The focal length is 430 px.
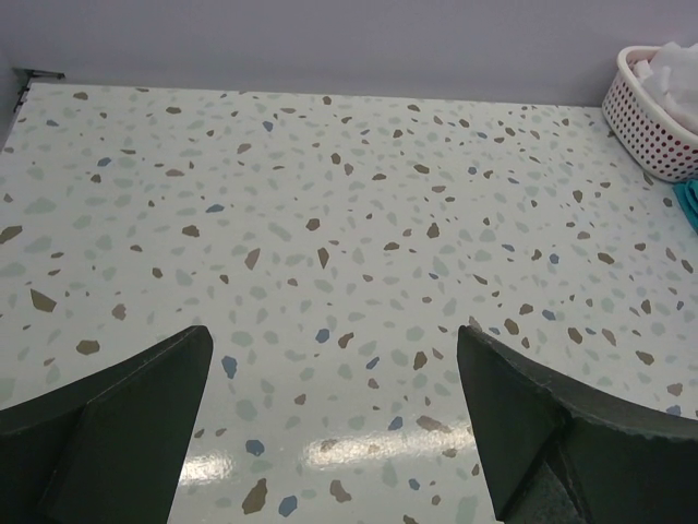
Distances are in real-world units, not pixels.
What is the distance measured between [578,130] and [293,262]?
507 millimetres

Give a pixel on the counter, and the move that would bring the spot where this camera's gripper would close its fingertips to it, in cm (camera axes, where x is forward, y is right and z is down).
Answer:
[326,164], offset (38.7, -2.9, -15.2)

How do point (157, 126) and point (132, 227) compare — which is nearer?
point (132, 227)

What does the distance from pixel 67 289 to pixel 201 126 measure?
0.260 metres

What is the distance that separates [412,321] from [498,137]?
0.344 meters

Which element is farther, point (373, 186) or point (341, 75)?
point (341, 75)

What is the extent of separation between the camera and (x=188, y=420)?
127mm

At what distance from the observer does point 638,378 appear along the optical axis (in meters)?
0.431

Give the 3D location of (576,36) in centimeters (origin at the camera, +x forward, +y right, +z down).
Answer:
(63.0, 33.1, -34.3)

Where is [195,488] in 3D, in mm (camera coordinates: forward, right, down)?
(322, -123, 170)

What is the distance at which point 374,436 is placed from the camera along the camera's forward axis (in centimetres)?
36.3

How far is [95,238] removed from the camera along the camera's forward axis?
0.428 m

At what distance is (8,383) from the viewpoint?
343 millimetres

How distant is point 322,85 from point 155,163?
0.276 meters

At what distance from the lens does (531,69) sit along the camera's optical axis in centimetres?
66.5

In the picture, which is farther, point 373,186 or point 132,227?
point 373,186

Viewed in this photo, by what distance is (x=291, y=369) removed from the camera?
384 millimetres

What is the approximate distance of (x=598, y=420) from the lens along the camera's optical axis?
0.069 meters
